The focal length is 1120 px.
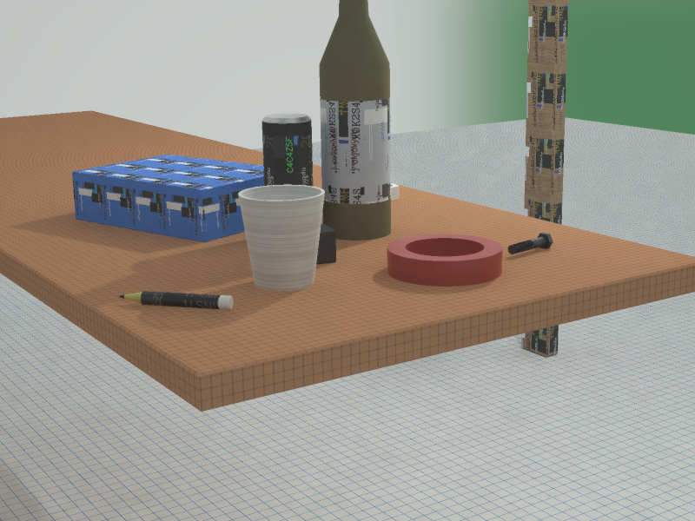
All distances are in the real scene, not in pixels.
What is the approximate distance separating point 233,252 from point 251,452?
3.679 ft

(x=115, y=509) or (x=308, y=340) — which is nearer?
(x=308, y=340)

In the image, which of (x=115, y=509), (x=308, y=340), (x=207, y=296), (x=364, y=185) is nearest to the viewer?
(x=308, y=340)

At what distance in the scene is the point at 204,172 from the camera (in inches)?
51.60

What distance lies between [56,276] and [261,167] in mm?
333

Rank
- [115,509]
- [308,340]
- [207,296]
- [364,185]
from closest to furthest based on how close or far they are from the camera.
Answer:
[308,340] < [207,296] < [364,185] < [115,509]

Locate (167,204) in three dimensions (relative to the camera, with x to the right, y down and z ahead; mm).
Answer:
(-199, -62, 1243)

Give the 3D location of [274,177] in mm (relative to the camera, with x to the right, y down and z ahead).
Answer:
(-78, -88, 1196)

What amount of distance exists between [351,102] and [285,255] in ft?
0.788

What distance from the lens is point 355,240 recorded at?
47.84 inches

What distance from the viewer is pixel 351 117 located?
1.185 m

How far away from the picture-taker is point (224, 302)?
96.5 centimetres

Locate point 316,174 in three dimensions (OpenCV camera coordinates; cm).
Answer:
(-4.5, -12.3, 162.2)

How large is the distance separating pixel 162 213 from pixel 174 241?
1.76 inches

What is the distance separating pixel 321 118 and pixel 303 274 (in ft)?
0.812

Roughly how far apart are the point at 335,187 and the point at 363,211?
0.128 feet

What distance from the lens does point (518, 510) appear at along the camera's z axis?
1.968 meters

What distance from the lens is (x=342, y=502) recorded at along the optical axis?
2.008 meters

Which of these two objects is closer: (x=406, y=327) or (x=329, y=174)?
(x=406, y=327)

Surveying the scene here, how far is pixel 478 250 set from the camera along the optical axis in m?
1.097

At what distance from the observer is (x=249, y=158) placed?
5.839 ft

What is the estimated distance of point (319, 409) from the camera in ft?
8.007

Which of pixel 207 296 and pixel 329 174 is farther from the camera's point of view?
pixel 329 174
